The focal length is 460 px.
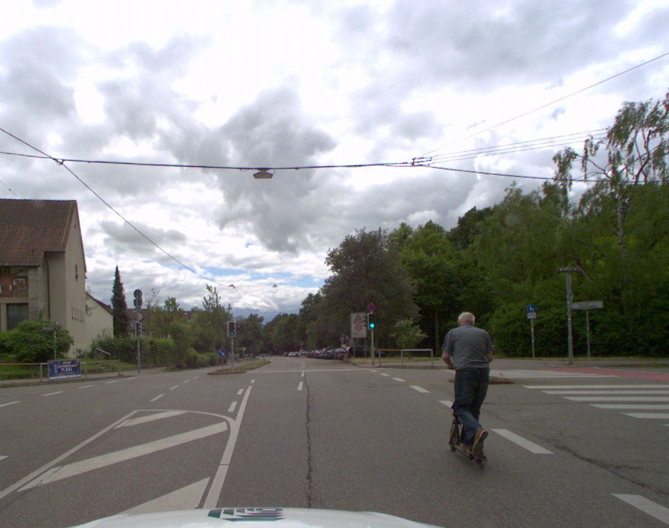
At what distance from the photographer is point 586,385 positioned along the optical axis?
13.5 metres

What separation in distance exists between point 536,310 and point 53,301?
31607mm

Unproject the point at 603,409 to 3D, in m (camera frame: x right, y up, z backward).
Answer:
(5.03, -2.85, -9.80)

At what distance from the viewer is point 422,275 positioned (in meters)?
46.3

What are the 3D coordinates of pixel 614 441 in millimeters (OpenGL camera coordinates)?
(3778, -2491, -7021)

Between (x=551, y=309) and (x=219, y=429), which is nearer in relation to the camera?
(x=219, y=429)

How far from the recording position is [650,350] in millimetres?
26511

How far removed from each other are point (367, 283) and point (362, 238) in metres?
3.91

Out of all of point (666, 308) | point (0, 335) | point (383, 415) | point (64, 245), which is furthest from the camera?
point (64, 245)

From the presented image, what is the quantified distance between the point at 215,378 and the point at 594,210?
21.5 m

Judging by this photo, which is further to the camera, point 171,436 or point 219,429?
point 219,429

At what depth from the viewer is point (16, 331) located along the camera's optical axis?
79.4ft

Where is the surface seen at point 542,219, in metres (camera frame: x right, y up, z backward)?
(10.81, 2.13, -28.63)

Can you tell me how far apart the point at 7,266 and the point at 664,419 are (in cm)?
3366

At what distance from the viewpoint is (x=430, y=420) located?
324 inches

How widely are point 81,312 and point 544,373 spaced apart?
122 feet

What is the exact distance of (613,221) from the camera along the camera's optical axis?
92.1 ft

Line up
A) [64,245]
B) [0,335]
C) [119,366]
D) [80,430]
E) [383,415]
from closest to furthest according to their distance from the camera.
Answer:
1. [80,430]
2. [383,415]
3. [0,335]
4. [119,366]
5. [64,245]

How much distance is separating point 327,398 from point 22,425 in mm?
6665

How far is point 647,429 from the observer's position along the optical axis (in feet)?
26.3

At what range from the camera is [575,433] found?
7.54 meters

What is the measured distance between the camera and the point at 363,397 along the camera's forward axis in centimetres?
1115

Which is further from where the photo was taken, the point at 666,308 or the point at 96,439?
the point at 666,308
